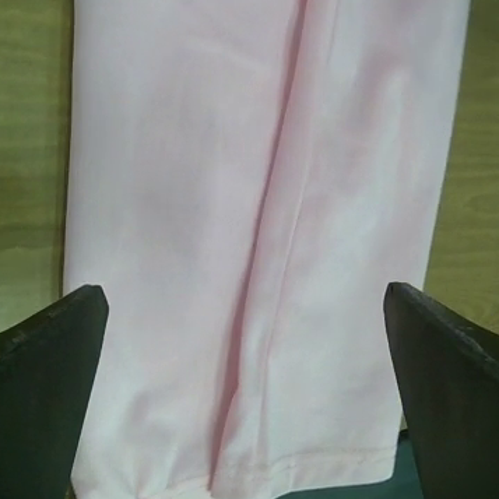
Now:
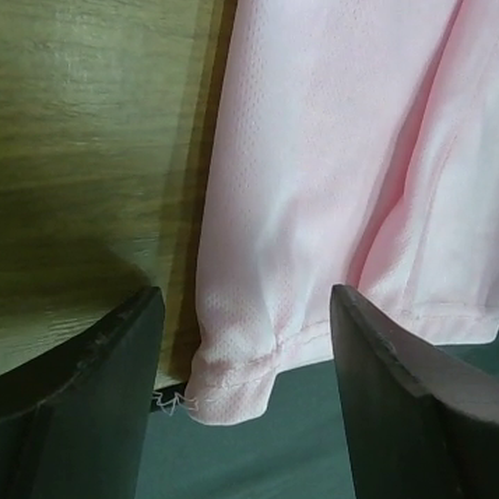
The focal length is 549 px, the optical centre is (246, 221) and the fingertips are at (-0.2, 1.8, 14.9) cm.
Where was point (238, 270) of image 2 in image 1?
[88, 451]
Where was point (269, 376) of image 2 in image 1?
out of view
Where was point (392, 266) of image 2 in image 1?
[237, 432]
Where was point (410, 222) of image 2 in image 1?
[243, 399]
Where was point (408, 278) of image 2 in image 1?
[258, 439]
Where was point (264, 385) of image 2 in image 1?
out of view
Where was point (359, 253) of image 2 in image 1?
[220, 421]
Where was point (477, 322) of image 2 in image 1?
[360, 464]
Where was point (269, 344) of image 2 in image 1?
out of view
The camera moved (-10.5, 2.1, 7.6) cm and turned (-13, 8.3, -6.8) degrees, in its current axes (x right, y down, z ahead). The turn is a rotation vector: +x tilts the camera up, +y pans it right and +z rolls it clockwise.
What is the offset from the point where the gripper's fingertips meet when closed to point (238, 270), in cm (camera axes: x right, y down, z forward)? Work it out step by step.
In image 1: (88, 451)
Lens distortion: small
With the camera's turn undone = (88, 451) rotated by (13, -8.3, 6.8) degrees = (-9, 299)
Parallax in x = -9 - 238 = -247 px
Pixels from centre = -9 - 246 = -255 px
Depth = (focal length * move right - pixels from centre * move ahead) / parallax = (549 * (-10.5) - (-255) * 7.6) / (-247) = (-5764.5 - (-1938)) / (-247) = -3826.5 / (-247) = 15.5 cm
Right of the camera = (x - centre x) * depth / focal length = (238 - 246) * 15.5 / 549 = -0.2 cm
Down from the camera = (y - centre y) * depth / focal length = (270 - 221) * 15.5 / 549 = 1.4 cm
From the fingertips = (right, down, depth) - fingertips = (-0.2, 1.4, 15.5) - (-0.2, 1.8, 14.9) = (0.0, -0.4, 0.6) cm
Is that point where the fingertips would close? maybe
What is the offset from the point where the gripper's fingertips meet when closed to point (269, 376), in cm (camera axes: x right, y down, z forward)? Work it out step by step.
In image 1: out of view, so can't triangulate
Estimated depth ≈ 17.3 cm
Right of the camera = (x - centre x) * depth / focal length = (269 - 246) * 17.3 / 549 = 0.7 cm
Down from the camera = (y - centre y) * depth / focal length = (376 - 221) * 17.3 / 549 = 4.9 cm
From the fingertips = (right, down, depth) - fingertips = (0.7, 4.9, 17.3) - (-0.2, 1.8, 14.9) = (0.9, 3.1, 2.4) cm
Is that point where the fingertips would close? no
